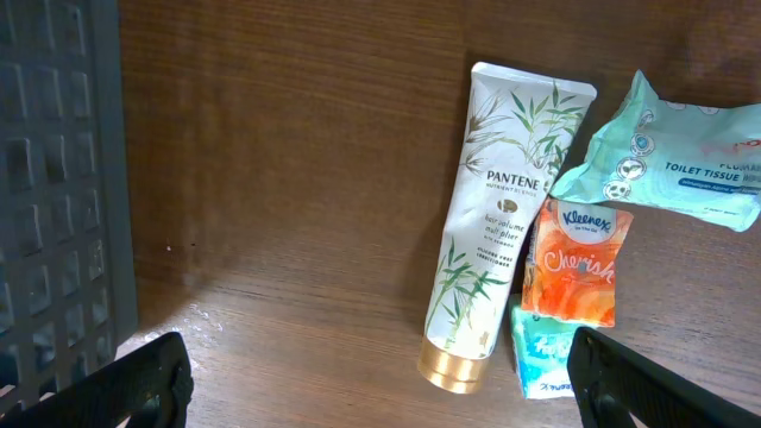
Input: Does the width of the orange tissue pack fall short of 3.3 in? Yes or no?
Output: Yes.
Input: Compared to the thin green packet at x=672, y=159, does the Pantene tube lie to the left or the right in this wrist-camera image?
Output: Left.
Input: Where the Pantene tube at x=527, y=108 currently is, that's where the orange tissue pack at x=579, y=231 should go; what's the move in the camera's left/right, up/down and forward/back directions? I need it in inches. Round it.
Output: 1 in to the left; 3 in up; 0 in back.
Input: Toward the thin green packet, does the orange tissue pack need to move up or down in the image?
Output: Up.
